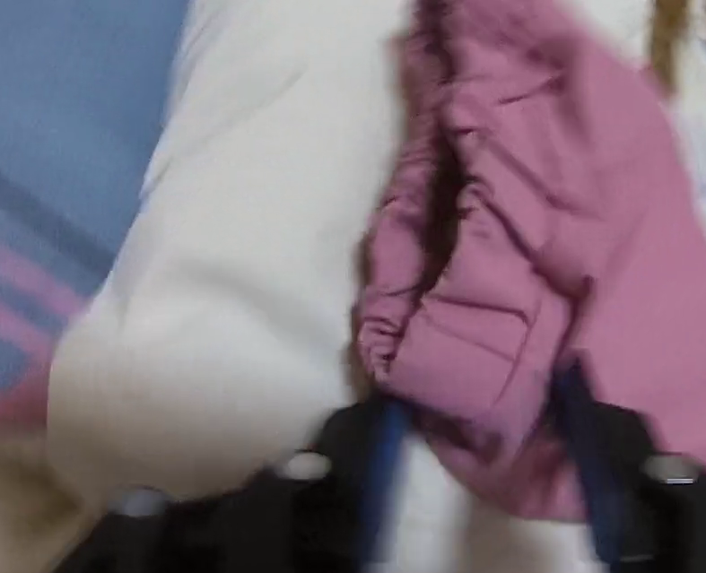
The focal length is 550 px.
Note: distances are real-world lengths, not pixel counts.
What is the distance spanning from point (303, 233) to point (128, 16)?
0.123 metres

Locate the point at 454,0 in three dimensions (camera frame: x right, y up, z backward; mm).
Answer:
(25, 79, -136)

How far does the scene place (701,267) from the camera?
146 millimetres

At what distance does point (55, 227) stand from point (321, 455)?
10.0 cm

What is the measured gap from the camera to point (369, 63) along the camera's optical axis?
0.144 m

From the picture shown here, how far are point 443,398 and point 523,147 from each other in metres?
0.058

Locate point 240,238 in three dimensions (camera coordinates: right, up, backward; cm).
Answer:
(-2.5, 1.0, -11.9)

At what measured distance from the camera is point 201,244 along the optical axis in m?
0.119

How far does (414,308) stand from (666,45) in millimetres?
330

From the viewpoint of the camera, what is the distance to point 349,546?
0.072 m

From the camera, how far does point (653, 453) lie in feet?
0.259

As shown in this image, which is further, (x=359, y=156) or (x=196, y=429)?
(x=359, y=156)

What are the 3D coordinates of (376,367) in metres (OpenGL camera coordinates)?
(0.004, -0.016, -0.109)

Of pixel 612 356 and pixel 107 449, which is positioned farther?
pixel 612 356

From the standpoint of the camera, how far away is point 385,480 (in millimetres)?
88

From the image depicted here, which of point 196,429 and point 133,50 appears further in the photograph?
point 133,50

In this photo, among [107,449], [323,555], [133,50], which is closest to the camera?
[323,555]

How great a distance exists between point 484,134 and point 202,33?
87 mm

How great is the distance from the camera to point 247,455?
107mm

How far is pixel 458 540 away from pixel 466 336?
0.183ft

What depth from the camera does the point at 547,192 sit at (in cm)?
11.5

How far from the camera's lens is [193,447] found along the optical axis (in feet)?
0.343

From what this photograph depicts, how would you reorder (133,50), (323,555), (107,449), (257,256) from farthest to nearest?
1. (133,50)
2. (257,256)
3. (107,449)
4. (323,555)
